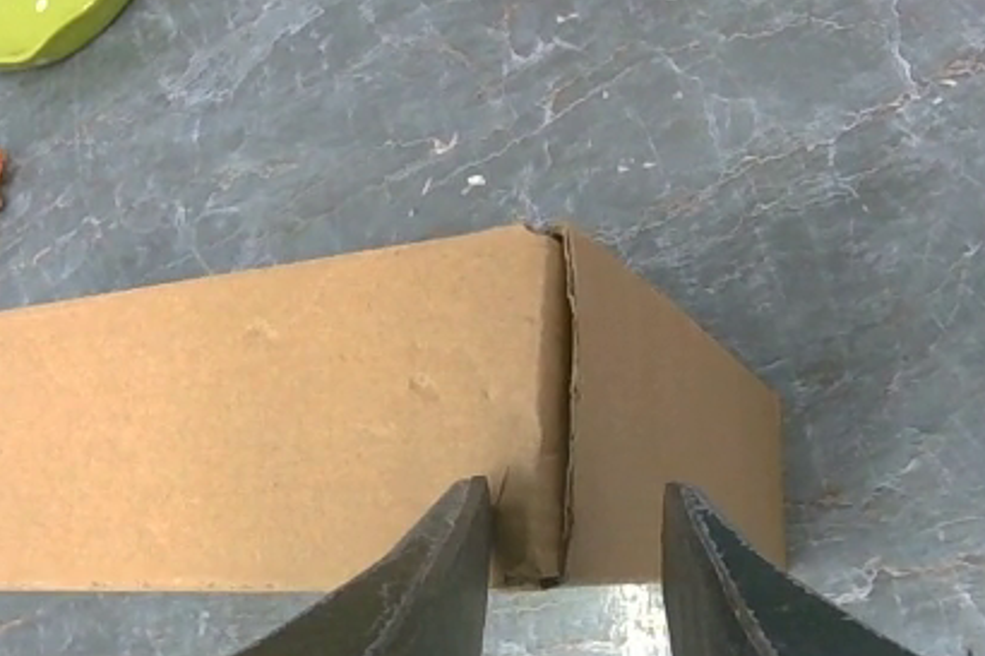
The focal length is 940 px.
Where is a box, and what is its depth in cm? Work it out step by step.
Pixel: (239, 431)
Edge pixels: (296, 266), (305, 590)
Apparent size = sqrt((305 - 296)^2 + (590 - 266)^2) = 324 px
True size ≈ 6.0 cm
Distance = focal length * true size / apparent size = 940 * 6.0 / 324 = 17.4 cm
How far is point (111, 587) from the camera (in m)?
0.177
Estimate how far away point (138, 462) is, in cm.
18.2
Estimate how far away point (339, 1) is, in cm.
43.2
